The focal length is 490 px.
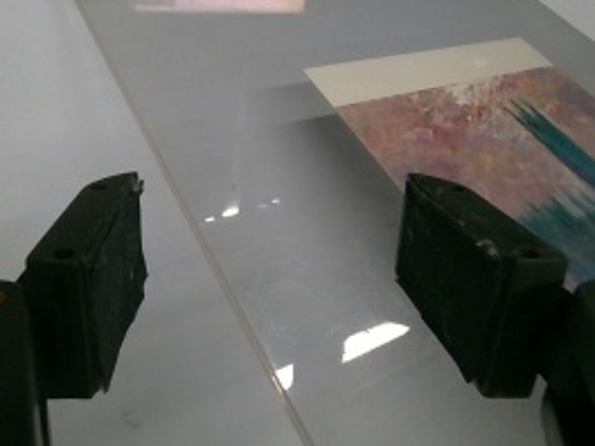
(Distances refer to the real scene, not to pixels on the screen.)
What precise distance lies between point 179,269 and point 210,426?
0.160 feet

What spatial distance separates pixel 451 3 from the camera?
291mm

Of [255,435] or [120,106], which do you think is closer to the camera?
[255,435]

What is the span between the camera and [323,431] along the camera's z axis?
15.2 centimetres

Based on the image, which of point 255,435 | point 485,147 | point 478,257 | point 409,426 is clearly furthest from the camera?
point 485,147

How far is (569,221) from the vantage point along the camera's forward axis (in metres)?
0.173

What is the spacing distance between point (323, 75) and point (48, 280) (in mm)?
141

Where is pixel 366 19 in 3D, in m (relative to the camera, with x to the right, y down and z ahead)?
(0.035, -0.106, 0.256)

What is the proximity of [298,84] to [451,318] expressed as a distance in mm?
152

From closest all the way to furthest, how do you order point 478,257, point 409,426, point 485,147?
1. point 478,257
2. point 409,426
3. point 485,147

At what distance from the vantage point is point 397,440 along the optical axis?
160mm

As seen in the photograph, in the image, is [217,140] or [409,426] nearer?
[409,426]

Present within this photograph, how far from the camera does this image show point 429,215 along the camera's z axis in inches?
3.65

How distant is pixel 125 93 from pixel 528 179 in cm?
14.9

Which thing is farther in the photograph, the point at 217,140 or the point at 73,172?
the point at 217,140

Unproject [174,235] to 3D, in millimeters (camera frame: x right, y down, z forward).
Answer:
(-42, 4, 161)

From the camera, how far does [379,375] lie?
169 mm

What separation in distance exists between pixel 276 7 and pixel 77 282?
205 millimetres

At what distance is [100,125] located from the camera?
0.169 metres

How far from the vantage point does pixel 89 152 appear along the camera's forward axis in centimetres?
16.3

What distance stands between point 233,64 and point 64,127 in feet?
0.258

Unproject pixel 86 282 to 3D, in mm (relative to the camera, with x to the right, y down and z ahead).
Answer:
(-30, 9, 67)

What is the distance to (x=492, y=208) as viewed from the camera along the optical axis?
91 mm
